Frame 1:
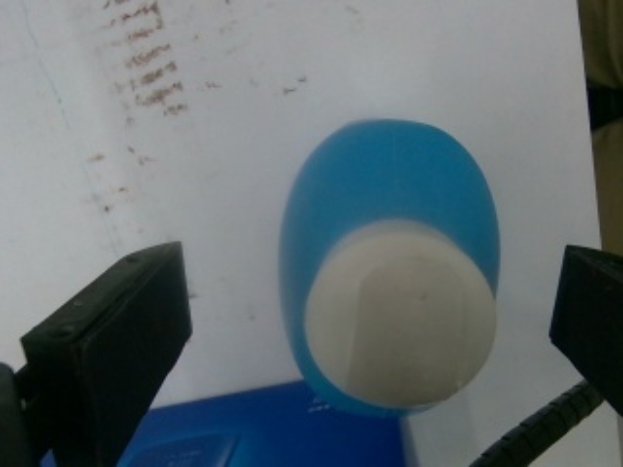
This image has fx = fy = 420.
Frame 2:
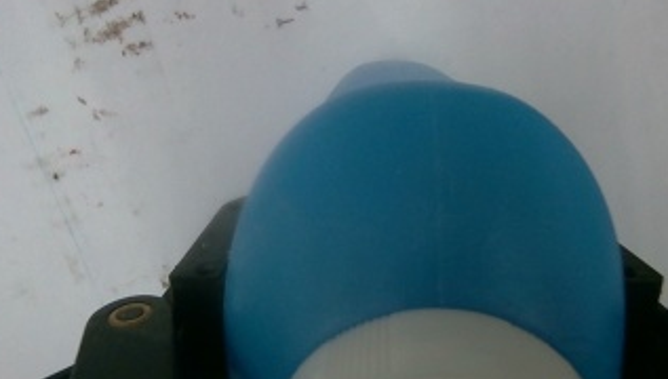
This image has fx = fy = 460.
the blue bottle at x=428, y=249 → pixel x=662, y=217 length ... 8 inches
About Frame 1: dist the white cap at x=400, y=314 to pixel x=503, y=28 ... 9 inches
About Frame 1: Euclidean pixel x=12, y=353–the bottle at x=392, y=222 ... 13 inches
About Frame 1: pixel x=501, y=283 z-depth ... 10 inches
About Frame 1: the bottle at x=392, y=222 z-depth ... 3 inches
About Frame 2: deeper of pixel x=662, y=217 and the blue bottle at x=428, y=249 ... Pixel x=662, y=217
